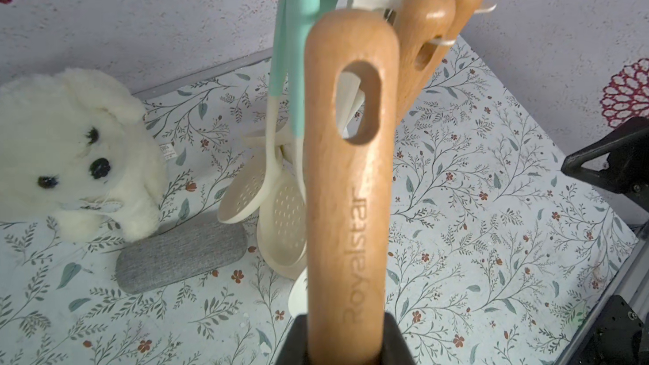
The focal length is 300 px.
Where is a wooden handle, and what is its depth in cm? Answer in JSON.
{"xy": [352, 43], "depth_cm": 6.2}
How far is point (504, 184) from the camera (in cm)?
58.9
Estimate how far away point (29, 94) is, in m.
0.25
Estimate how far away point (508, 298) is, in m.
0.50
